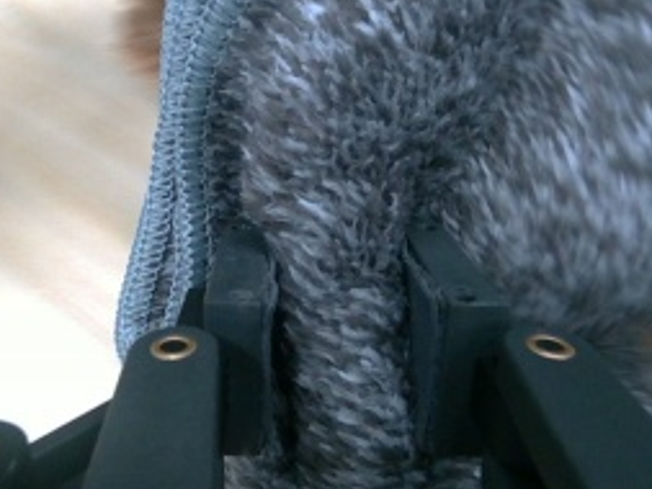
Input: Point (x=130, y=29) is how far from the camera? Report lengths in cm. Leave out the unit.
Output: 26.1
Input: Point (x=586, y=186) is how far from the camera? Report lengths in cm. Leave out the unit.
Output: 9.2
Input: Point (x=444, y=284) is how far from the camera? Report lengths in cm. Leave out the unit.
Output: 7.7
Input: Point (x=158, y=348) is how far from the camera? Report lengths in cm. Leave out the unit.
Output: 6.8
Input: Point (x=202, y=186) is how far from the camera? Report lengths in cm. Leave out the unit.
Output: 9.0
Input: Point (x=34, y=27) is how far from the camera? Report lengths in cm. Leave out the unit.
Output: 25.9
